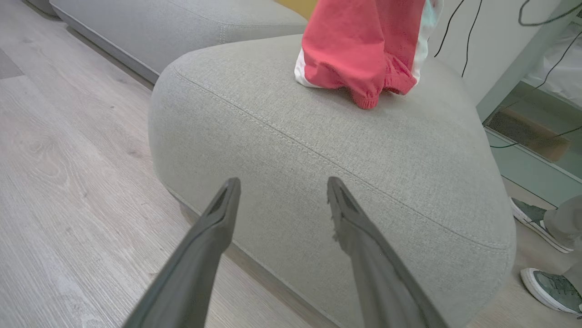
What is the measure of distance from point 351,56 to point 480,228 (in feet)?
0.823

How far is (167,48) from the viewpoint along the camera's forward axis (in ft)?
2.153

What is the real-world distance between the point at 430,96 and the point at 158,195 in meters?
0.636

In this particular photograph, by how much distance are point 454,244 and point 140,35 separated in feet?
3.100

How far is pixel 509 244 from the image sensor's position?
23.0 cm

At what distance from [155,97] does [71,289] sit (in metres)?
0.358

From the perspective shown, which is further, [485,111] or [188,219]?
[485,111]

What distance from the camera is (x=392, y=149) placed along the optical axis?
27.4 centimetres

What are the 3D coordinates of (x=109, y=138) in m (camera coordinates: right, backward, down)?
(-0.511, -0.620, -0.050)

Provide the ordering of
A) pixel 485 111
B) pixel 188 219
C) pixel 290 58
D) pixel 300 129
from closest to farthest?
pixel 300 129 → pixel 290 58 → pixel 188 219 → pixel 485 111

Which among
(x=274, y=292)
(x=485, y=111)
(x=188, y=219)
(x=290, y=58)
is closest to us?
(x=290, y=58)

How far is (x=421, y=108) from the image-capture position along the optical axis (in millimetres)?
368

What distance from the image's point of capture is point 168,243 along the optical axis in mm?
454

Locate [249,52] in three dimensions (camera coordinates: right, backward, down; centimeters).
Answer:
(-6.8, -38.0, -17.7)

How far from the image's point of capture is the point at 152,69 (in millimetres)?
736

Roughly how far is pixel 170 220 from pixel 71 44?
1072 millimetres

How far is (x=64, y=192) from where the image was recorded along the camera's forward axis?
0.471m

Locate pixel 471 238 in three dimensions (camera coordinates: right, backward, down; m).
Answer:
(0.194, -0.229, 0.088)

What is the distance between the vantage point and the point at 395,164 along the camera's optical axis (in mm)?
261

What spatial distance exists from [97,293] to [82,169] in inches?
12.28

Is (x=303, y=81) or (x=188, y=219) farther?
(x=188, y=219)

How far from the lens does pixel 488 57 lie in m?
1.021

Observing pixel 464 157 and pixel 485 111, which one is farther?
pixel 485 111
